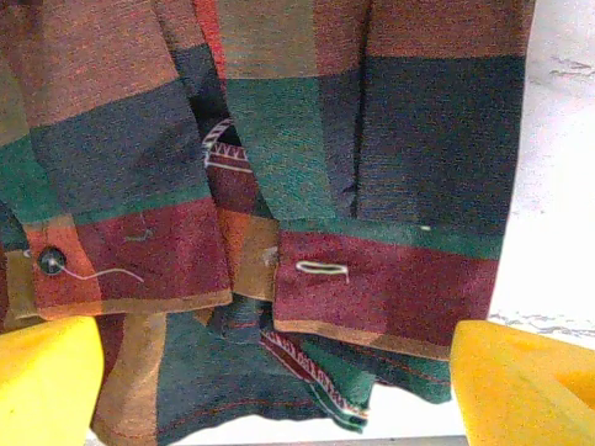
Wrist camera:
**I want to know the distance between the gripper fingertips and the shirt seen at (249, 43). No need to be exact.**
10 centimeters

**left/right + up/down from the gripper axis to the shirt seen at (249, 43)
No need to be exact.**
1 centimeter to the left and 4 centimeters up

